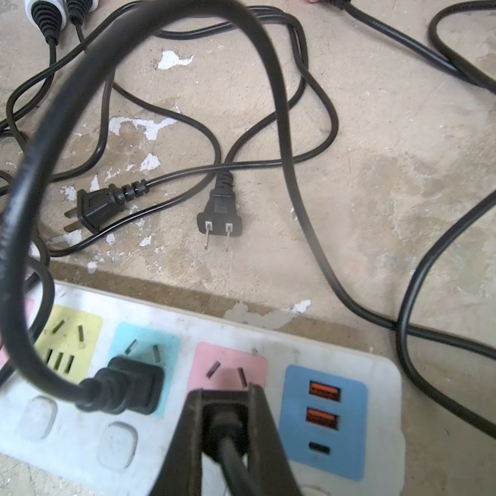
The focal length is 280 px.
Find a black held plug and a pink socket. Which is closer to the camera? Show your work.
Black held plug: at (223, 421), depth ≈ 8.2 cm
Pink socket: at (230, 364), depth ≈ 12.8 cm
Depths: 8.2 < 12.8
Closer to the camera: black held plug
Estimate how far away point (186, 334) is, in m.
0.135
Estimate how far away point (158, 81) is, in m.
0.235
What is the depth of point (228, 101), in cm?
21.8
